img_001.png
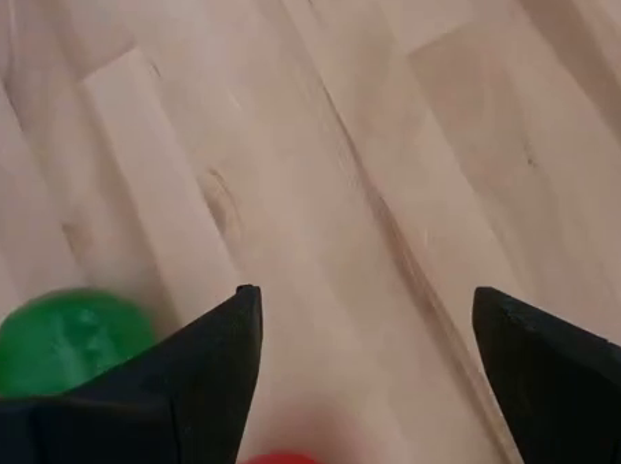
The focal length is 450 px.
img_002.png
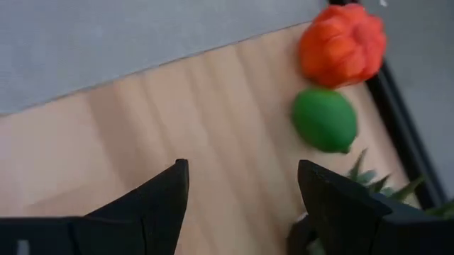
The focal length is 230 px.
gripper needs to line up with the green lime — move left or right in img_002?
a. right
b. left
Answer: a
